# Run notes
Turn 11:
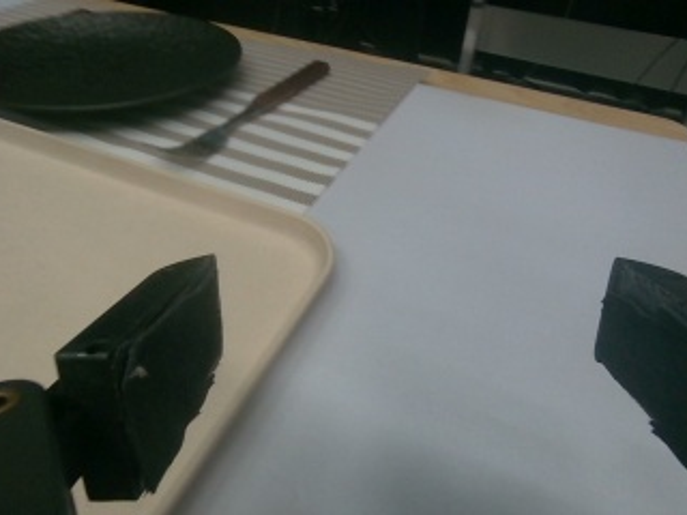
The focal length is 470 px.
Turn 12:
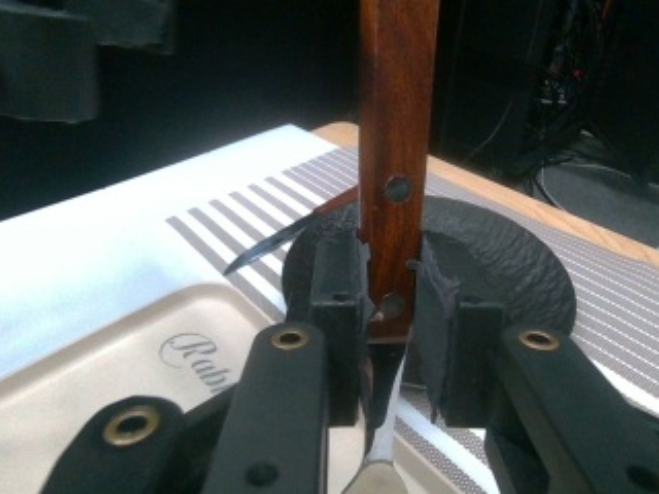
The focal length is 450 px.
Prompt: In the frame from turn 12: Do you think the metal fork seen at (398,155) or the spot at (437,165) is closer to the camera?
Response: The metal fork seen at (398,155) is closer.

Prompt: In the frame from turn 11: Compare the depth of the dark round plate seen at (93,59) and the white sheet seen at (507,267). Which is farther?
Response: It's the dark round plate.

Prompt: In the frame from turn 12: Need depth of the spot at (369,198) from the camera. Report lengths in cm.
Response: Looks like 8cm.

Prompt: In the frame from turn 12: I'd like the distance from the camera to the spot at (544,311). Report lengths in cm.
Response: 30cm.

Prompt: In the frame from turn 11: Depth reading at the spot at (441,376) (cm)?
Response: Roughly 19cm.

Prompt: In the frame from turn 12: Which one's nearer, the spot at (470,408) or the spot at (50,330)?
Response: The spot at (470,408) sits closer.

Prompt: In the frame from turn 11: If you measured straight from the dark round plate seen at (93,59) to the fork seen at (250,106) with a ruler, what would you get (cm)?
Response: My estimate is 16cm.

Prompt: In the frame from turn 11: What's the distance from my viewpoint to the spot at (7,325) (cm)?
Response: It's roughly 20cm from the lens.

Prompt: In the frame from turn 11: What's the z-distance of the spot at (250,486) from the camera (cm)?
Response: That's 16cm.

